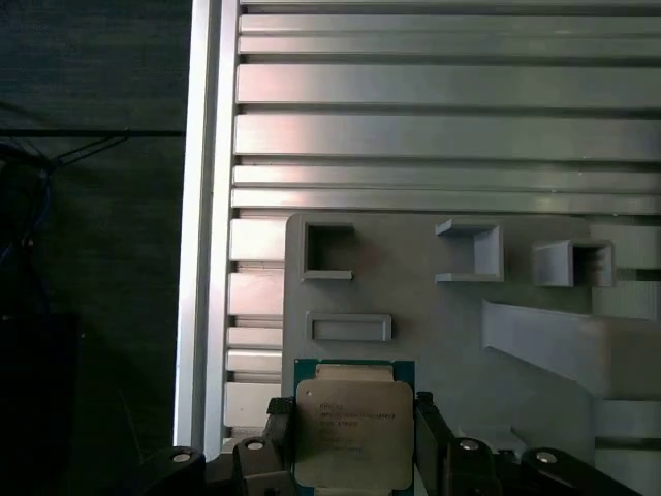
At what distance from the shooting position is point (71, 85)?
4.021ft

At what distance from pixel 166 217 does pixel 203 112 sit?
0.94m

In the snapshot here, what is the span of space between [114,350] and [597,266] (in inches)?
47.39

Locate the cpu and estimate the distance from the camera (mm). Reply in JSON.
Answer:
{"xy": [353, 439], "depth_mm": 147}

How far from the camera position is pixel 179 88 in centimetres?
120.8

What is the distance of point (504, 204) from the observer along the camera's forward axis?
11.81 inches

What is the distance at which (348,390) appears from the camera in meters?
0.15

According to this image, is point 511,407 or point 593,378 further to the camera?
point 511,407

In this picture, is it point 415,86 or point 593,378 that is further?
point 415,86

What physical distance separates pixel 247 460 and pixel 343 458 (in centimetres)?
5.5

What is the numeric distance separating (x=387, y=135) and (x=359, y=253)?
0.300 ft

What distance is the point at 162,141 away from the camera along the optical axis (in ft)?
3.90

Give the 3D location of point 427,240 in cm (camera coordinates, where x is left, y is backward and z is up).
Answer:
(-7.0, -29.3, 0.9)

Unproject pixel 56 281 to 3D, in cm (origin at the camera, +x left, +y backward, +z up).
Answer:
(78.1, -116.4, -8.4)

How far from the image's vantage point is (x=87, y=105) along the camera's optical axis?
121.9cm

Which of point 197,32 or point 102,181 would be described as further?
point 102,181

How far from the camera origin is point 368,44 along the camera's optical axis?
0.31m

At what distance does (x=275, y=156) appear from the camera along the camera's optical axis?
309mm
